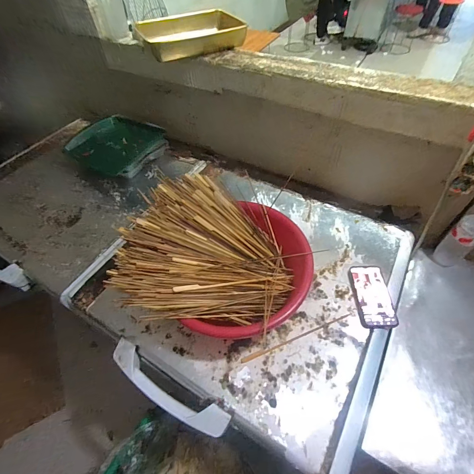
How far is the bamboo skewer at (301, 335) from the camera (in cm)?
64.5
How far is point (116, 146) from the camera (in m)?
1.04
